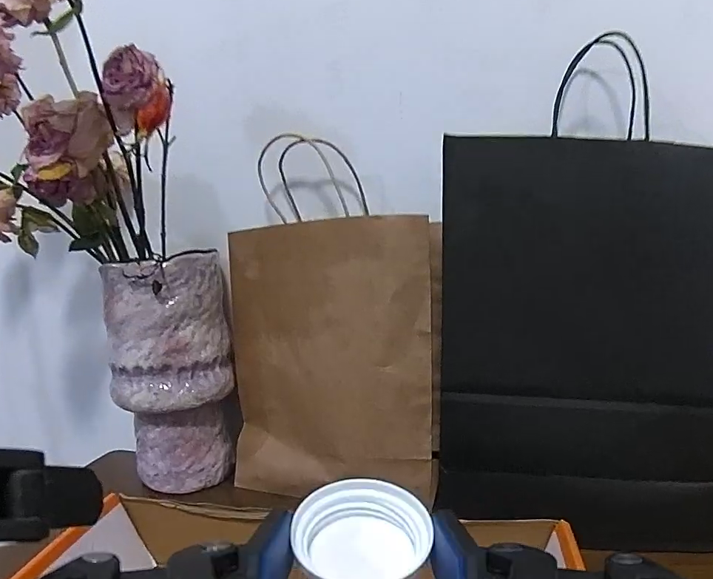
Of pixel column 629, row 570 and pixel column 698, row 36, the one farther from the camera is pixel column 698, row 36.
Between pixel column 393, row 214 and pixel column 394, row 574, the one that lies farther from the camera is pixel column 393, row 214.
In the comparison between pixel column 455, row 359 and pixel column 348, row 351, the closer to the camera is pixel column 455, row 359.
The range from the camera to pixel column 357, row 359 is 19.1 inches.
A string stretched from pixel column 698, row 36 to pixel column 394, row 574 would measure 21.6 inches.
